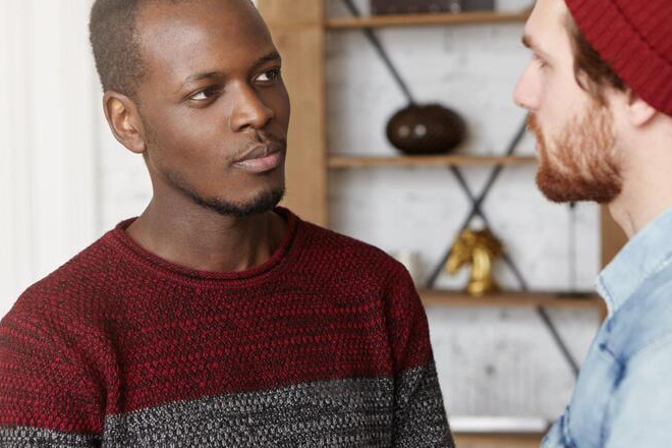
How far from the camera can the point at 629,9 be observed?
44.1 inches

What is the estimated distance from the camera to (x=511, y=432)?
3.82m

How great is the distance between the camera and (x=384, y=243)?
4.18m

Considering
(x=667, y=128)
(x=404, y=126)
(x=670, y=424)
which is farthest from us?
(x=404, y=126)

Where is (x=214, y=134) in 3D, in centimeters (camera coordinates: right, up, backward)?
(-17, 12, -154)

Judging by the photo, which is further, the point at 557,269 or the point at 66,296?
the point at 557,269

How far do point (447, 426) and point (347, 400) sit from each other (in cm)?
23

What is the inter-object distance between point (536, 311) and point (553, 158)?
2.91m

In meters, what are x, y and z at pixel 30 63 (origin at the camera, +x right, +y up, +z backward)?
(-1.11, 0.58, -4.07)

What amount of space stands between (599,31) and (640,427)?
1.36 ft

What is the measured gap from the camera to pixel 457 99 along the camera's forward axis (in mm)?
4037

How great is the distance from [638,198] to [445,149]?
2.68 meters

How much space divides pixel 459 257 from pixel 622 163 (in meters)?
2.71

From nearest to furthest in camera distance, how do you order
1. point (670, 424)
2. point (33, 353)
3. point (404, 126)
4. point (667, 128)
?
1. point (670, 424)
2. point (667, 128)
3. point (33, 353)
4. point (404, 126)

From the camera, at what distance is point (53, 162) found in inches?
162

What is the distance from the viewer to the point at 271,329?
162cm

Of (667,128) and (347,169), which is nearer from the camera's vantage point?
(667,128)

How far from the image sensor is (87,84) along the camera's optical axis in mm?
4049

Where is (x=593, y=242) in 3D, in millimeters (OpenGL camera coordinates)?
(924, -68, -3963)

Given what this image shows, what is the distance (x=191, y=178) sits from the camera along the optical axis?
1.58 metres

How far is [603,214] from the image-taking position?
356 centimetres

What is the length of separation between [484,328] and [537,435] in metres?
0.49

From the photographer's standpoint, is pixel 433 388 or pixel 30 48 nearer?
pixel 433 388
